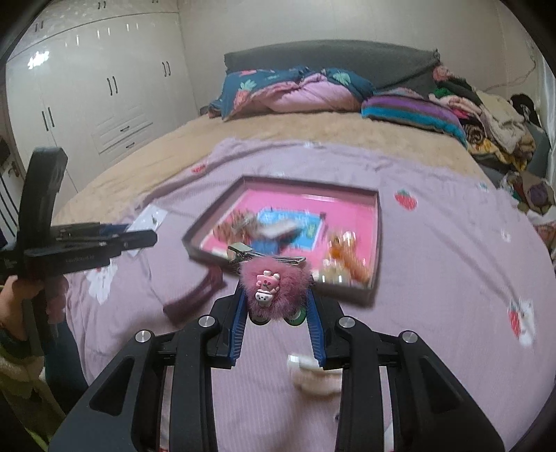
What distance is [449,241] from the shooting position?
292 mm

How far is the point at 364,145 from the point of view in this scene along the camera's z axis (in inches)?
26.51

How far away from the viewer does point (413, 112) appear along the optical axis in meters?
0.818

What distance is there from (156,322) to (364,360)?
0.995 ft

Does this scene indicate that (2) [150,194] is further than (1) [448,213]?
Yes

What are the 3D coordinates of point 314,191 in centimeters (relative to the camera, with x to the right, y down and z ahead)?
(8.0, -7.7, 43.8)

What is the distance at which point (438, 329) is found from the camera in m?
0.192

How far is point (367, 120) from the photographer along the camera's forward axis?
3.103 ft

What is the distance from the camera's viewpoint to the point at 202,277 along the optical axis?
31.6 cm

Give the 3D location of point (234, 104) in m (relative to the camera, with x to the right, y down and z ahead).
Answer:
(-0.272, -0.805, 1.205)

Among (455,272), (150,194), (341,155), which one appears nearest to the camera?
(455,272)

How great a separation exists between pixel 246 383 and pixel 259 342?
5.4cm

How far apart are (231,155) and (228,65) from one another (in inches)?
78.32

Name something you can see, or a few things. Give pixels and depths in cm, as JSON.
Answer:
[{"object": "fluffy pink hair clip", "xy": [274, 289], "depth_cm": 9.9}]

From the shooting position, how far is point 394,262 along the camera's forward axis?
290 mm

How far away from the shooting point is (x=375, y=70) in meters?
1.330

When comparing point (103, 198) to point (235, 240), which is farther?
point (103, 198)

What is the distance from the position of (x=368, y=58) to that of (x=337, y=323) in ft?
6.922
